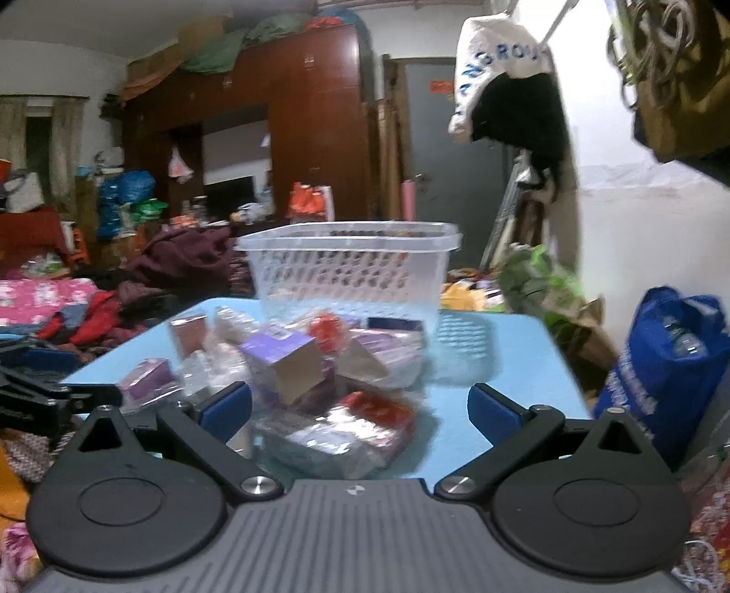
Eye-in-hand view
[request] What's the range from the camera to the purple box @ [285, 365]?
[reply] 0.22m
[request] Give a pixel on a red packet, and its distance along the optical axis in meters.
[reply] [365, 415], 0.24m
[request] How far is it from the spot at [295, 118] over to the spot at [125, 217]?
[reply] 1.82m
